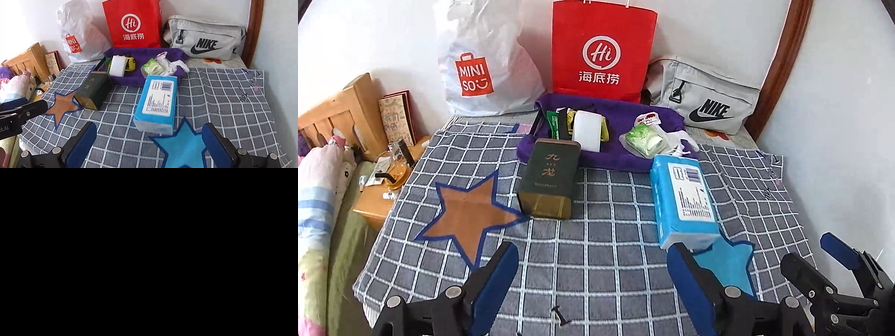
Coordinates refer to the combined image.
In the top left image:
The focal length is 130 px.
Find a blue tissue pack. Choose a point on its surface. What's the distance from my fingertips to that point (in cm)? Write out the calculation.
Where the fingertips would meet: at (150, 122), depth ≈ 12.9 cm
Blue tissue pack: at (157, 101), depth ≈ 31.3 cm
Ahead = object depth − fingertip depth = 31.3 − 12.9 = 18.4 cm
Right of the fingertips ≈ 1.8 cm
Down from the fingertips ≈ 0.0 cm
Straight-line distance = √(ahead² + right² + down²) = √(18.4² + 1.8² + 0.0²) = 18.5 cm
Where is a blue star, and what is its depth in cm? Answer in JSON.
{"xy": [183, 154], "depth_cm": 25.9}
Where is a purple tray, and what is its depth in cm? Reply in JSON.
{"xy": [125, 80], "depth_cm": 42.6}
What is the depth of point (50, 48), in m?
0.786
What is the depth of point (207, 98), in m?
0.362
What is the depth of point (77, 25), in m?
0.451
